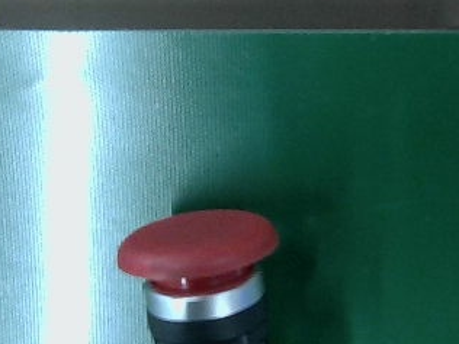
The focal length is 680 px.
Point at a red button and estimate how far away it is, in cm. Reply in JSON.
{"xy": [196, 253], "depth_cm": 15.3}
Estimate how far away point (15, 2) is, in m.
0.253
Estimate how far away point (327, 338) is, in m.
0.181
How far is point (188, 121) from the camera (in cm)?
17.8
